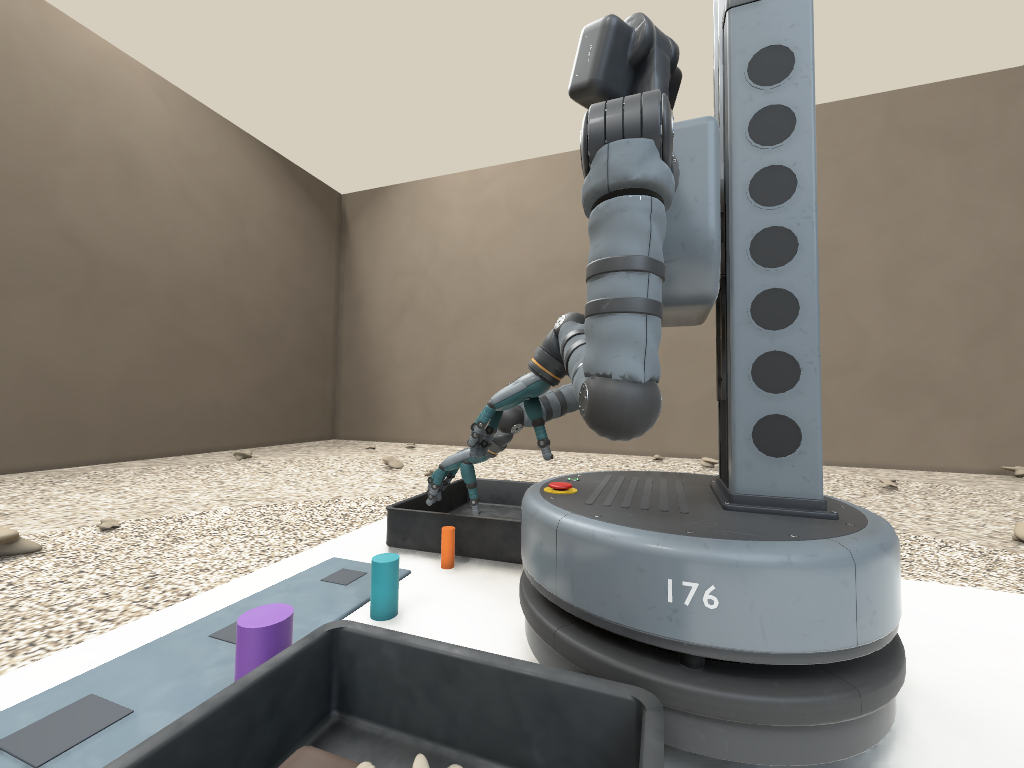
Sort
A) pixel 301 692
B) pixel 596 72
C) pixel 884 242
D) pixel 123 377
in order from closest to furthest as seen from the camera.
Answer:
1. pixel 301 692
2. pixel 596 72
3. pixel 123 377
4. pixel 884 242

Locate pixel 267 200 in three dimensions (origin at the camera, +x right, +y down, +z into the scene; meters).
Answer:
(-1.790, -1.343, 3.089)

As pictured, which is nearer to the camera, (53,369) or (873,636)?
(873,636)

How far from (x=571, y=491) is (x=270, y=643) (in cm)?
39.0

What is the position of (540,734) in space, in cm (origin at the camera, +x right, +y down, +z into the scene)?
(2.5, 31.3, 37.7)

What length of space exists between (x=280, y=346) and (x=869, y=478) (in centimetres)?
375.8

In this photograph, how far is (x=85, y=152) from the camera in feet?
6.941

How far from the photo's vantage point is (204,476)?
1882 mm

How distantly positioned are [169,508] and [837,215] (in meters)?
3.547

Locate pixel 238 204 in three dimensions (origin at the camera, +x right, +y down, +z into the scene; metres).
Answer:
(-1.865, -1.224, 2.878)

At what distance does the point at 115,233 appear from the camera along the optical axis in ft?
7.320

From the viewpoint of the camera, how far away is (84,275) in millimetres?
2111

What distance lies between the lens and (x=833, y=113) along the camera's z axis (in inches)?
100.69

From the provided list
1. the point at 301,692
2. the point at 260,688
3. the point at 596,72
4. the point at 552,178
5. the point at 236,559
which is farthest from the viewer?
the point at 552,178

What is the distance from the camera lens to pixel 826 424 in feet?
8.200

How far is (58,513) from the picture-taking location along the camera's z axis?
1259 millimetres

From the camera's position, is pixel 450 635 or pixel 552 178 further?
pixel 552 178

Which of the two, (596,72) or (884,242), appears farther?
(884,242)

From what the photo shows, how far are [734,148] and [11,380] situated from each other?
2.854 meters

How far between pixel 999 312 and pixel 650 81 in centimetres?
293.2

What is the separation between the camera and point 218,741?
33.6 centimetres

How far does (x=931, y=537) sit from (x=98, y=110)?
12.694 feet

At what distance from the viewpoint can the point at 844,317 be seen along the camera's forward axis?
8.179 ft
